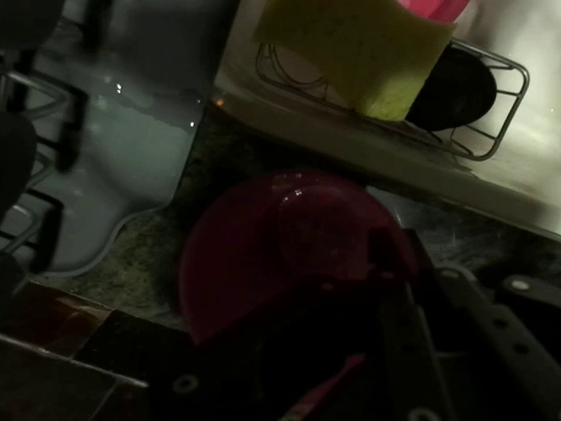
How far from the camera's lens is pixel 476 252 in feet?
0.827

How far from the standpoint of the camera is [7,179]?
154 mm

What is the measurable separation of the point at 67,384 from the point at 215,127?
6.26 inches

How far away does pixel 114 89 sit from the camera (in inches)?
8.71

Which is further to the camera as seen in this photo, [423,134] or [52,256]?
[423,134]

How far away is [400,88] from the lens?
27.9 cm

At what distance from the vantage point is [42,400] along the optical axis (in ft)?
0.732

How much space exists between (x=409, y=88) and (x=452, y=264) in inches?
4.67

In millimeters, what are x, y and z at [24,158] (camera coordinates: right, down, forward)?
(-91, -18, 161)

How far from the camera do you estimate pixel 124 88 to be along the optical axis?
0.724ft

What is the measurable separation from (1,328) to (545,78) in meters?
0.492

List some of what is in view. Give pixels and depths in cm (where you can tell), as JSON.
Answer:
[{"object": "pink cup", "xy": [287, 240]}, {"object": "yellow sponge", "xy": [354, 56], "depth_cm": 27.3}]

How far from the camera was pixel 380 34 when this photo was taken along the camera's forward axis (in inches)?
10.54

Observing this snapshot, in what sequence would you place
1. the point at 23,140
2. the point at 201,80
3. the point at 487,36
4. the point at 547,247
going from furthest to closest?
the point at 487,36 > the point at 547,247 > the point at 201,80 > the point at 23,140

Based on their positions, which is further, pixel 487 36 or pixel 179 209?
pixel 487 36

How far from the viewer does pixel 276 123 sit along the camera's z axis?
0.251 m

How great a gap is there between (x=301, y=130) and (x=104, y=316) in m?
0.173

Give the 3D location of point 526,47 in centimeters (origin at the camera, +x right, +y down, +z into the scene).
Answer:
(24.2, -16.0, 40.6)
